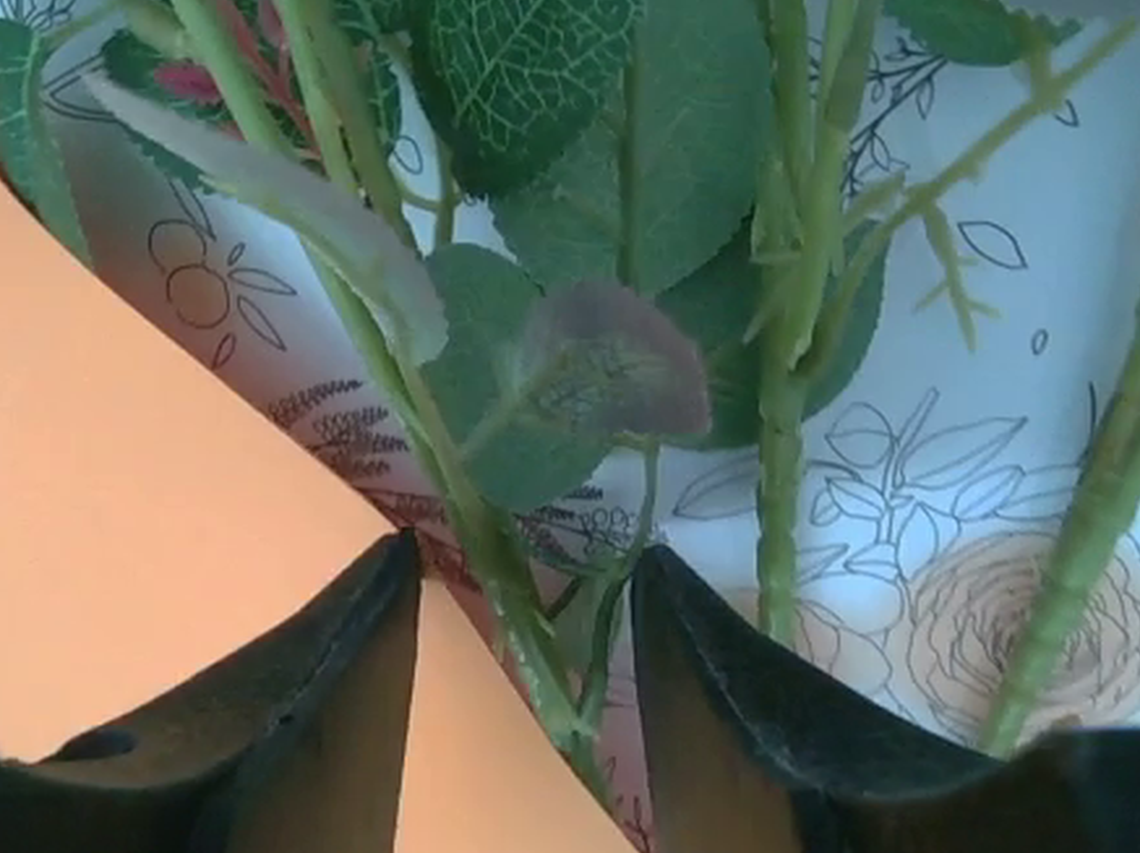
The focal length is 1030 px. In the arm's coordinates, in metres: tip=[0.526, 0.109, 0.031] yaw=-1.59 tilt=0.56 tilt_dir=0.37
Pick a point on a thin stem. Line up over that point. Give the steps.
Thin stem: pixel (470, 507)
Spot straight below the gripper: (542, 524)
Offset right in the picture ≈ 0.001 m
Offset up in the picture ≈ 0.022 m
Picture right, in the arm's axes = (cos(yaw), sin(yaw)) = (cos(-1.59), sin(-1.59)) = (-0.019, -1.000)
Picture up, in the arm's axes = (-sin(yaw), cos(yaw)) = (1.000, -0.019)
Move = offset right × picture right + offset up × picture up = 0.001 × (-0.019, -1.000) + 0.022 × (1.000, -0.019) = (0.022, -0.001) m
Goal = tip + move = (0.526, 0.109) + (0.022, -0.001) = (0.548, 0.108) m
Distance to move = √(0.022² + (-0.001)²) = 0.022 m
Lined up to begin with (within 0.02 m)? 0.022 ≥ 0.02, so no
